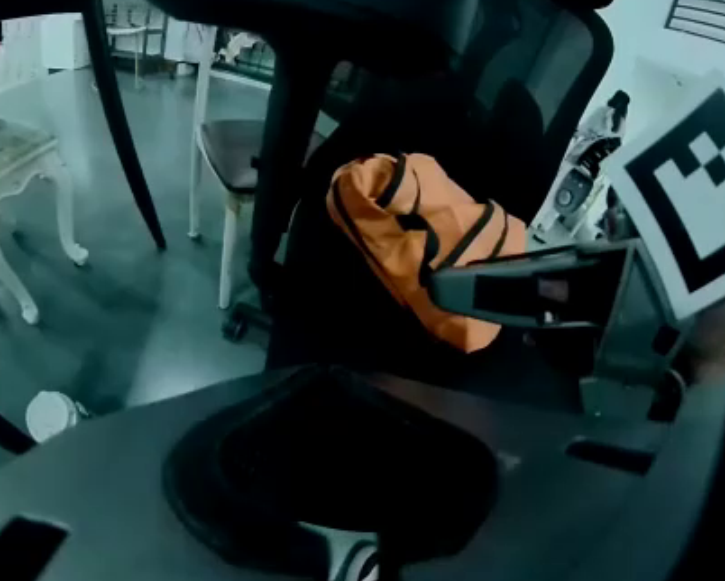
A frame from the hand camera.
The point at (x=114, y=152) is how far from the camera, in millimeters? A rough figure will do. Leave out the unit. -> 850
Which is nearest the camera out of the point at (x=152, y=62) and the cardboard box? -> not in view
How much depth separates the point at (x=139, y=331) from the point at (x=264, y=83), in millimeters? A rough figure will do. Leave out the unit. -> 1653
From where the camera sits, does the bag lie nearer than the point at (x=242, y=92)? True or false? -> true
